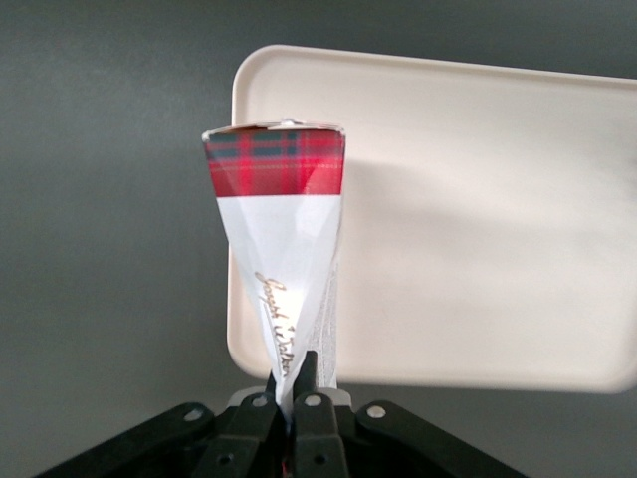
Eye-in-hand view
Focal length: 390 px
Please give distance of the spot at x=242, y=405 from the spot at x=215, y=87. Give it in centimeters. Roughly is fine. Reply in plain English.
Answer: Around 25cm, point to point.
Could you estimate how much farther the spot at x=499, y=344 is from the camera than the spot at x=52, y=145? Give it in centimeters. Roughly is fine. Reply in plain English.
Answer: Close to 5cm.
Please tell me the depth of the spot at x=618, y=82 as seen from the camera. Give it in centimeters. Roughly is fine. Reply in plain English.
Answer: 30cm or so.
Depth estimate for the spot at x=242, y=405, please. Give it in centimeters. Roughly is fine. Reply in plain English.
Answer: Depth: 11cm.
